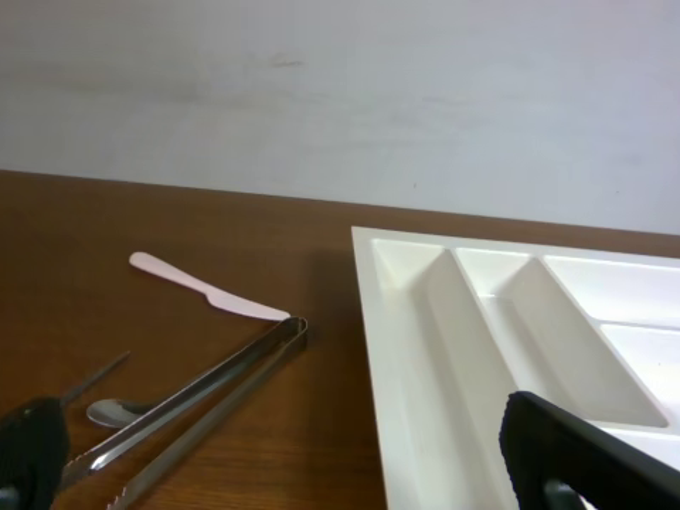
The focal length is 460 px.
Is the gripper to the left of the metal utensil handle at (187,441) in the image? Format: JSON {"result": false}
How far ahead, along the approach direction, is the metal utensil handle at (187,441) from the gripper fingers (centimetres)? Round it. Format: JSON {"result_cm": 13}
